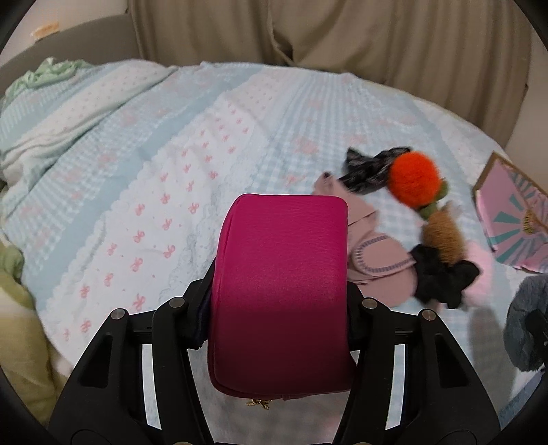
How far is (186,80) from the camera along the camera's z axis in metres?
0.59

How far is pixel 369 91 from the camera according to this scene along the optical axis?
0.54 m

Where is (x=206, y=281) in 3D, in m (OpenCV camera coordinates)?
(-0.030, 0.032, 0.088)

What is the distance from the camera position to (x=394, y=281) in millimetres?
160

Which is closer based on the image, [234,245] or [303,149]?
[234,245]

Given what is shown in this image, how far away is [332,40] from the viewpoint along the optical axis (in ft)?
2.09

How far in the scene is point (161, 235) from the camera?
0.645ft

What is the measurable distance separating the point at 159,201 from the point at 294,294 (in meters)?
0.21

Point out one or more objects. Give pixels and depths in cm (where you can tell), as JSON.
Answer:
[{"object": "magenta pouch", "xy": [279, 274], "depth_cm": 8.0}, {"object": "rumpled blanket", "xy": [51, 113]}, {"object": "black scrunchie", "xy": [441, 277], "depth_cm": 14.0}]

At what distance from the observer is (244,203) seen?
102 millimetres

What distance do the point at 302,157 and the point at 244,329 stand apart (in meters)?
0.26

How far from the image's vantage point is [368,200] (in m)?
0.24

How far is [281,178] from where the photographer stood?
263 millimetres

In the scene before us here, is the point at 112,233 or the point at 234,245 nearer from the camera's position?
the point at 234,245

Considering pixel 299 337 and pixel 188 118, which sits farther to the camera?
pixel 188 118

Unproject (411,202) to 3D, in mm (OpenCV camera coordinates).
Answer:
(174, -10, 227)

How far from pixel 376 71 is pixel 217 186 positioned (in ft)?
3.01

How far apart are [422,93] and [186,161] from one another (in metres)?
1.05
